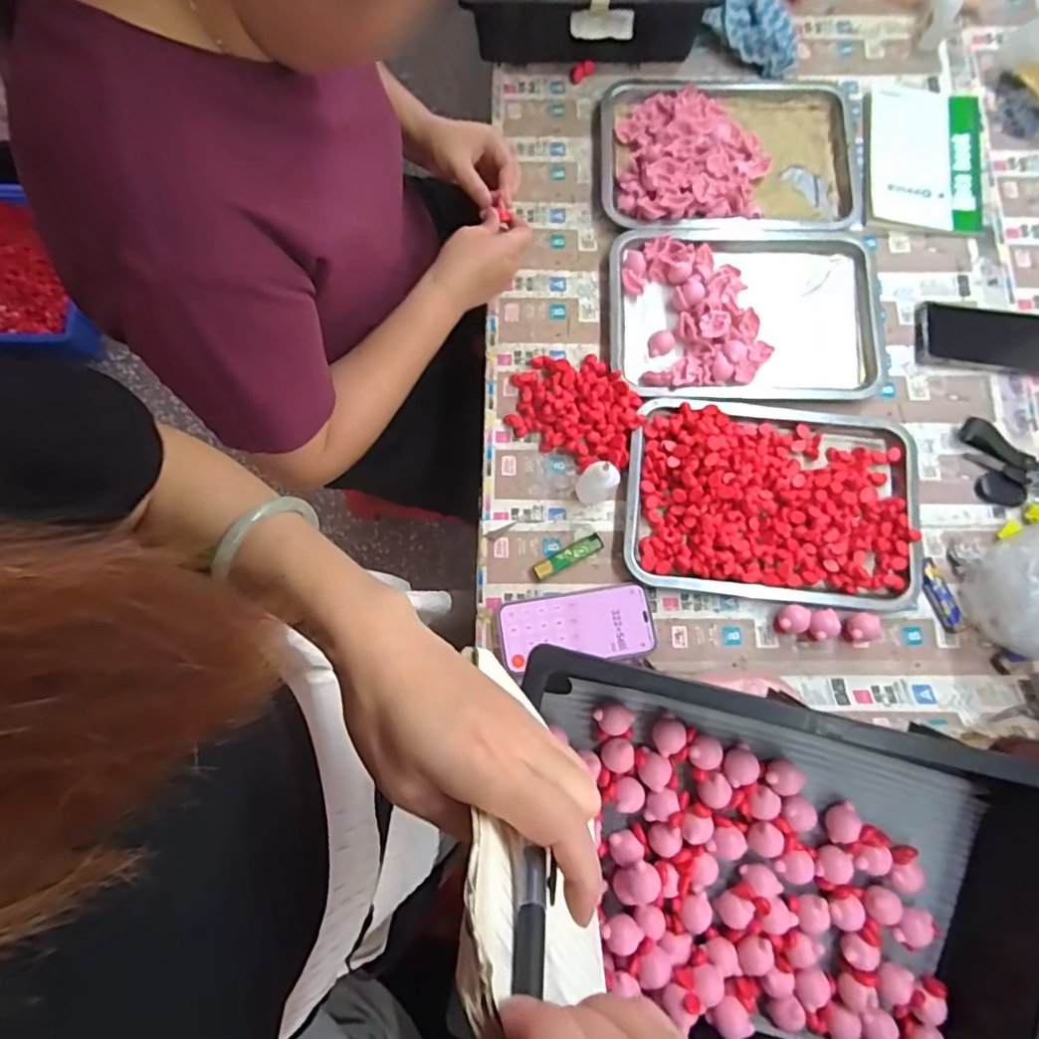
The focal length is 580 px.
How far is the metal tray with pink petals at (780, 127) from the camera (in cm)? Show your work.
Opposite edges: (600, 154), (855, 157)
Actual size ≈ 31.9 cm
Size in pixels = √((855 - 600)² + (157 - 154)²) = 255 px
Depth = focal length · actual size / size in pixels = 580 · 31.9 / 255 = 72.6 cm
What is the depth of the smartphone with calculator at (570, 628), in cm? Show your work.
Opposite edges: (500, 642), (651, 617)
Actual size ≈ 16.2 cm
Size in pixels = √((651 - 500)² + (642 - 617)²) = 153 px
Depth = focal length · actual size / size in pixels = 580 · 16.2 / 153 = 61.4 cm
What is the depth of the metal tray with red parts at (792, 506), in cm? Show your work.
Opposite edges: (625, 488), (919, 520)
Actual size ≈ 32.2 cm
Size in pixels = √((919 - 625)² + (520 - 488)²) = 296 px
Depth = focal length · actual size / size in pixels = 580 · 32.2 / 296 = 63.1 cm
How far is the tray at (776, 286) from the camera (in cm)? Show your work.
Opposite edges: (608, 315), (880, 319)
Actual size ≈ 32.1 cm
Size in pixels = √((880 - 608)² + (319 - 315)²) = 272 px
Depth = focal length · actual size / size in pixels = 580 · 32.1 / 272 = 68.4 cm
